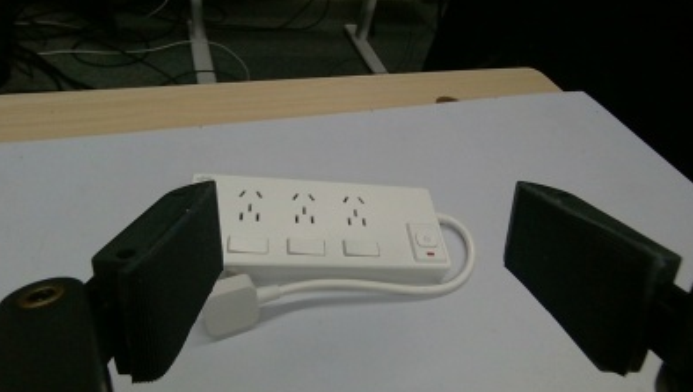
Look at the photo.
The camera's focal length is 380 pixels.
Q1. Work out how far point (220,130) is from the camera's viewpoint. Report lengths in centimetres. Format: JSON
A1. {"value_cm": 39.1}

Q2. dist the power strip near (326,229) to point (333,152)? Report lengths in centimetres. Format: JSON
A2. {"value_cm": 12.1}

Q3. What distance is the power strip near (326,229) from the camera at? Report lengths in centimetres. Format: JSON
A3. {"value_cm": 30.8}

Q4. Estimate depth: point (394,41). Report lengths in centimetres. Format: JSON
A4. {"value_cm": 206.8}

Q5. Say the depth of point (178,319). Report lengths in centimetres. Format: JSON
A5. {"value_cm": 7.7}

Q6. hey which is further back, point (641,294) or point (262,36)
Format: JSON
A6. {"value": "point (262,36)"}

Q7. Is point (333,152) less than 96 cm from the camera? Format: JSON
A7. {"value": true}

Q8. Let me know the depth of point (141,50). Report lengths in centimetres. Format: JSON
A8. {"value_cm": 161.1}

